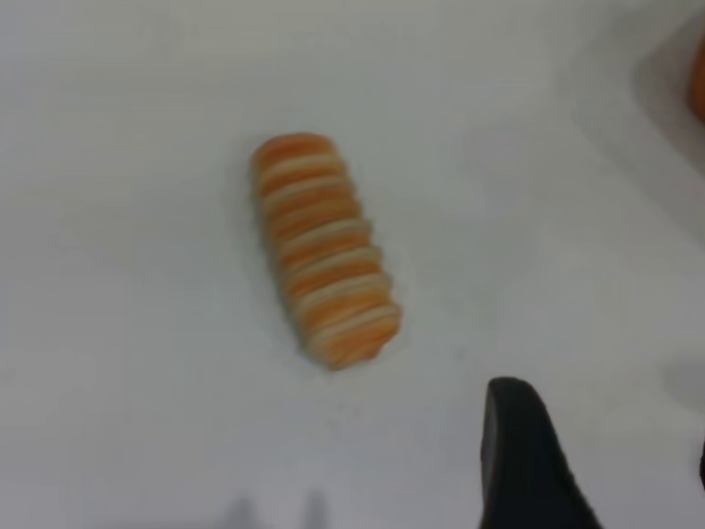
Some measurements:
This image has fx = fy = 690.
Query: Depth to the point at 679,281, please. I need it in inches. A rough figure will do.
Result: ~19 inches
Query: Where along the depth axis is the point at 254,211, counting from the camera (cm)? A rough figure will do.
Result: ~44 centimeters
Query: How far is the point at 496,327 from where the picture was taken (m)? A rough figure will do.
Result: ~0.44 meters
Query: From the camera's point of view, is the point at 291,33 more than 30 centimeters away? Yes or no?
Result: yes
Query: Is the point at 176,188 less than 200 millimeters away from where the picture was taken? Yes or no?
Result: no
